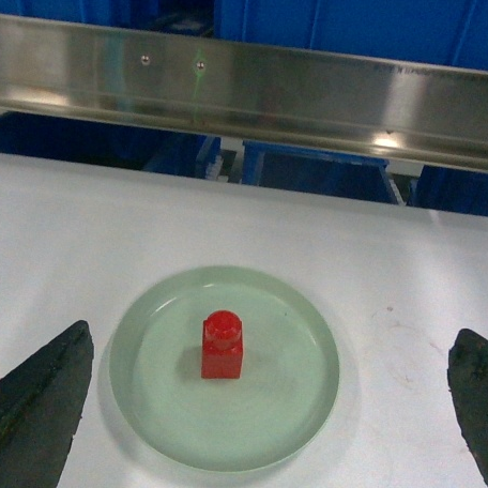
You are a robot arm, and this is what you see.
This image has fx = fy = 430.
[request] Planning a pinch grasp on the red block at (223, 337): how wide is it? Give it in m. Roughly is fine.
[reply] 0.03 meters
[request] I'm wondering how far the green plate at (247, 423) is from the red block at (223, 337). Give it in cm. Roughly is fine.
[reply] 7 centimeters
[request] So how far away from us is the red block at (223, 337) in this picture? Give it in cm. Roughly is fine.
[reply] 31 centimeters
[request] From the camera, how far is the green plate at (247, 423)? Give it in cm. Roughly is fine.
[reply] 32 centimeters
